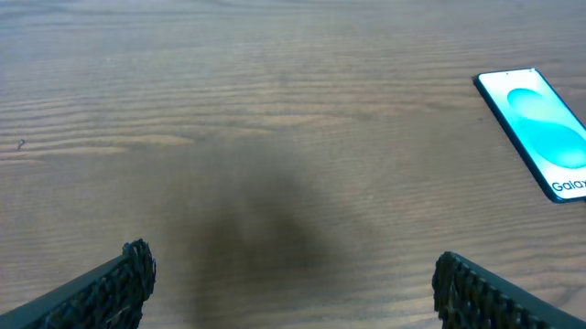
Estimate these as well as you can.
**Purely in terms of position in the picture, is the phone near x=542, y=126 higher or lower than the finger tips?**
The phone near x=542, y=126 is higher in the picture.

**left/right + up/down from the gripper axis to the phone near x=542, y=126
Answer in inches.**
Right by 10 inches / down by 1 inch.

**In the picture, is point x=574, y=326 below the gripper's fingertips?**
Yes.

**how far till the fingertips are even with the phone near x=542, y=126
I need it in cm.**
About 21 centimeters.

